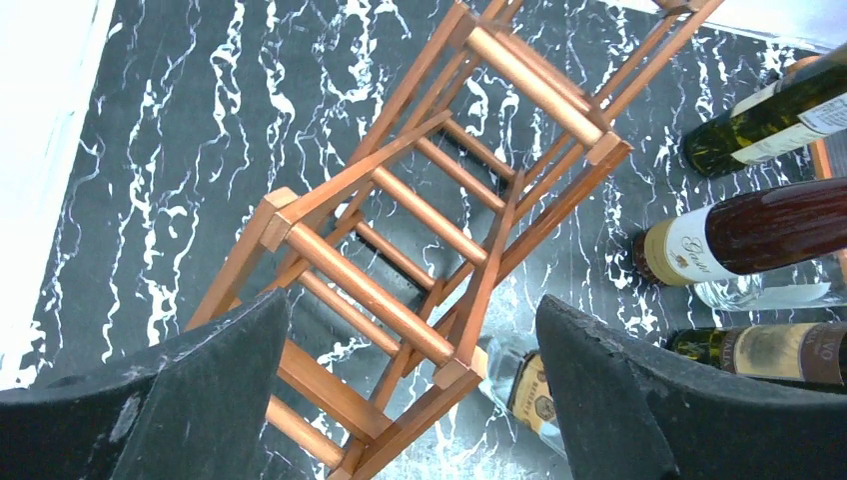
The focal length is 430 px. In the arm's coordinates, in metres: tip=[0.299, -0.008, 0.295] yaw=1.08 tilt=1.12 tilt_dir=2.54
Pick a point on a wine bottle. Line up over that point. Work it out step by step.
Wine bottle: pixel (774, 227)
Where the gripper would land: (383, 307)
Gap right in the picture ≈ 0.335 m
Gap up in the picture ≈ 0.078 m
Picture right, in the arm's axes = (cos(yaw), sin(yaw)) = (cos(1.08), sin(1.08)) = (0.471, 0.882)
Picture up, in the arm's axes = (-sin(yaw), cos(yaw)) = (-0.882, 0.471)
Move = gap right × picture right + gap up × picture up = 0.335 × (0.471, 0.882) + 0.078 × (-0.882, 0.471) = (0.089, 0.332) m
Goal = tip + move = (0.299, -0.008) + (0.089, 0.332) = (0.388, 0.324) m
Distance to move = √(0.089² + 0.332²) = 0.344 m
Lined up before the move (within 0.02 m)? 0.344 ≥ 0.02, so no
